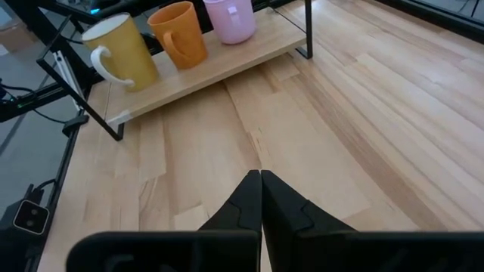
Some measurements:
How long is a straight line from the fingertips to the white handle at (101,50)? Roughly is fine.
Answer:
41 cm away.
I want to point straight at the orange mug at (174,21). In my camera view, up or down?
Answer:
Shift up, then it points at the orange mug at (174,21).
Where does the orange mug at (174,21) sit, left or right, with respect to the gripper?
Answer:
Looks like left.
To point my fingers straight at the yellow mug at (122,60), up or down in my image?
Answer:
Up.
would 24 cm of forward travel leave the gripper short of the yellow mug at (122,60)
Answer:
Yep
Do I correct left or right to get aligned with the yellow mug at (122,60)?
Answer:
Left!
